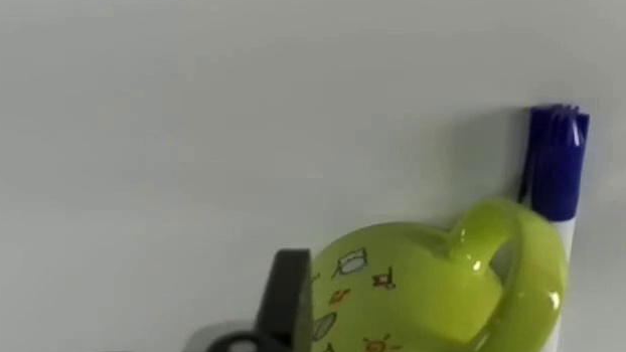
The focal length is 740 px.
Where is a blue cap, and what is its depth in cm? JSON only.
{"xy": [557, 124], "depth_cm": 24.5}
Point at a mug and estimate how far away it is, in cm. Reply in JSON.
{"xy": [432, 330], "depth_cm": 21.5}
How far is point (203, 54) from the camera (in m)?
0.245
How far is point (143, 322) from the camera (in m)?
0.296
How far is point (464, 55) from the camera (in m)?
0.244
